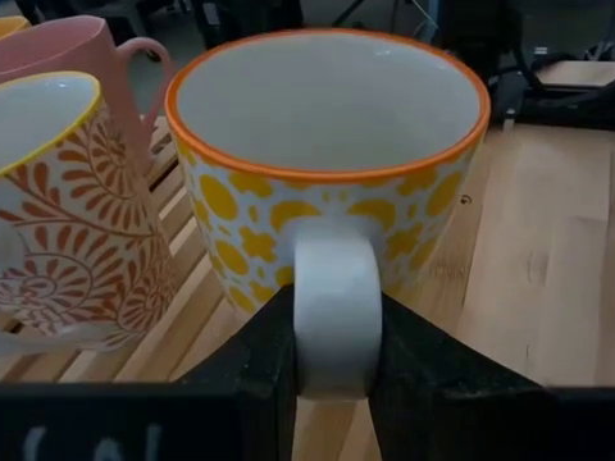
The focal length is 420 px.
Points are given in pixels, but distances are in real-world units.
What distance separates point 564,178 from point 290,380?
49.2 cm

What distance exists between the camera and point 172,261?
208mm

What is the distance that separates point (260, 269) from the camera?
4.30 inches

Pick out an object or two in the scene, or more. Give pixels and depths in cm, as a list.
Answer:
- pink mug [73, 51]: 21.8 cm
- orange-patterned mug [22, 219]: 12.6 cm

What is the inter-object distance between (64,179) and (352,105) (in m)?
0.100

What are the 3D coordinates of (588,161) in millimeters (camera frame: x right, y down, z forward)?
(320, -78, 480)

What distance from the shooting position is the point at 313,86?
0.146 metres

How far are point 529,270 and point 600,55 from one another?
7.688ft

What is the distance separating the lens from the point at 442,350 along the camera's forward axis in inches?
2.75

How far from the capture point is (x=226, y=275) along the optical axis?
12.4 centimetres

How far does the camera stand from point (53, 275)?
0.143 metres

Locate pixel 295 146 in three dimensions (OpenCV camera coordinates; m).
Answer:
(-0.005, -0.031, 0.154)

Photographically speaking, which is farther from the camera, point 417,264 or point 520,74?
point 520,74

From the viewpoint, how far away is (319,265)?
0.295 feet

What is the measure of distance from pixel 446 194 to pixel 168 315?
0.498ft

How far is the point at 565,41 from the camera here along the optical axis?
7.682 feet

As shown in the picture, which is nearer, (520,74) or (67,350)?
(67,350)

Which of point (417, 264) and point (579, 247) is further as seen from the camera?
point (579, 247)
